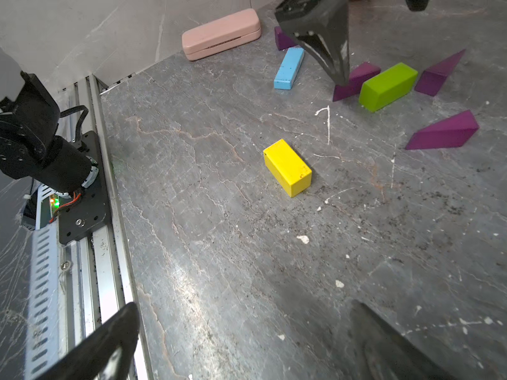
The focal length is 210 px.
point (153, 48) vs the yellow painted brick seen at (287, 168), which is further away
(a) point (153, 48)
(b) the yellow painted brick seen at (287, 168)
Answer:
(a)
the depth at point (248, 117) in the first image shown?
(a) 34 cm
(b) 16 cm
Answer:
(a)
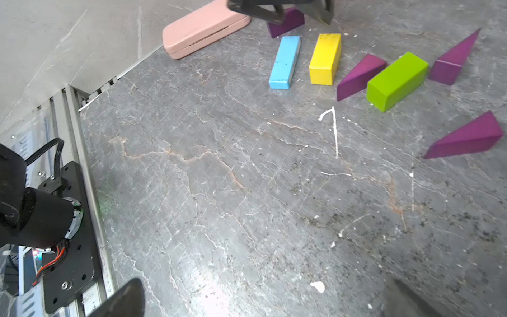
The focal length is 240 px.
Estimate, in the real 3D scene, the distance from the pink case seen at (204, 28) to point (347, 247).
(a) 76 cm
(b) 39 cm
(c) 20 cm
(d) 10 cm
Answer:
(b)
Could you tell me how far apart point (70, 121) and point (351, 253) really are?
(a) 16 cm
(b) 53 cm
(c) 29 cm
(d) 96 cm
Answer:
(b)
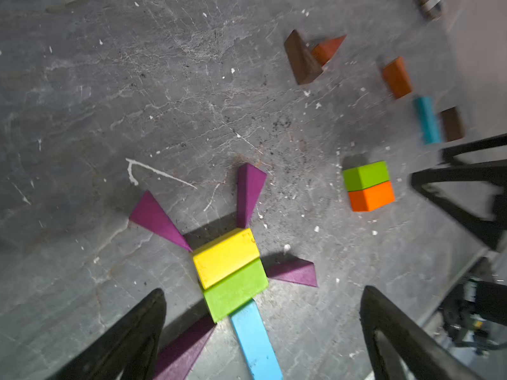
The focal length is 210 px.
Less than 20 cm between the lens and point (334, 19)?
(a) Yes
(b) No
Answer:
(b)
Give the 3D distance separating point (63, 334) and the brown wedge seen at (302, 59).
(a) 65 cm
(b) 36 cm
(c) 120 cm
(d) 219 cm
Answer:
(b)
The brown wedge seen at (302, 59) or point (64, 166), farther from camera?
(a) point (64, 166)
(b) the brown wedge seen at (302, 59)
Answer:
(b)
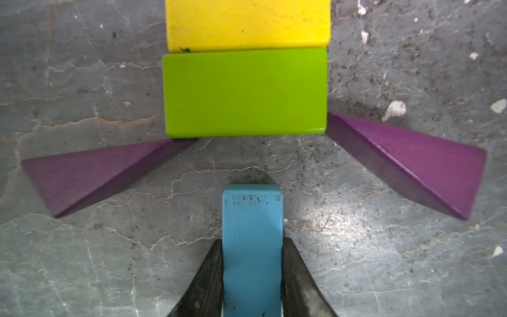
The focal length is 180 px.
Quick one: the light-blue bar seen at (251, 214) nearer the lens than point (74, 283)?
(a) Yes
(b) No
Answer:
(a)
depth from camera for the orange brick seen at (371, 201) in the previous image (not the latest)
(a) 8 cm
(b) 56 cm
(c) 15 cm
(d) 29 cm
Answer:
(d)
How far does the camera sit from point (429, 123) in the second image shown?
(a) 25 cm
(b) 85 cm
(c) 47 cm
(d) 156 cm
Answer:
(a)
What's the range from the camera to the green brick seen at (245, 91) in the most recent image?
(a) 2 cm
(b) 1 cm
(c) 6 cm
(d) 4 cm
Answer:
(c)
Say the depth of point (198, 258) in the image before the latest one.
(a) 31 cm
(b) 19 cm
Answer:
(b)
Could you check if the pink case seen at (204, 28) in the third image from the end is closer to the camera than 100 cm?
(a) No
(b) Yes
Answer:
(b)
